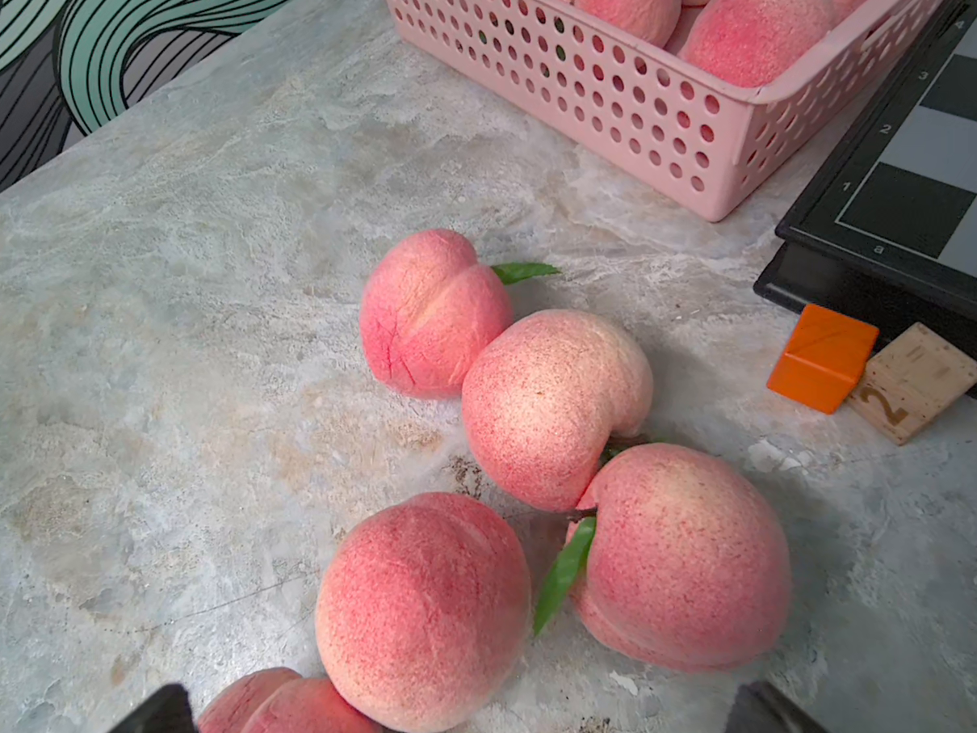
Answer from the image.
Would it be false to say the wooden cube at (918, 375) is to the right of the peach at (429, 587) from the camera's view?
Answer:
No.
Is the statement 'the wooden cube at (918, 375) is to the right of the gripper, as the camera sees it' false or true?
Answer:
True.
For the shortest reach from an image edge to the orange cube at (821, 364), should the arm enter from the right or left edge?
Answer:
Right.
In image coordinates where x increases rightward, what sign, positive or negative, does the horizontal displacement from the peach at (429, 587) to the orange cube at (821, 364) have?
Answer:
Positive.
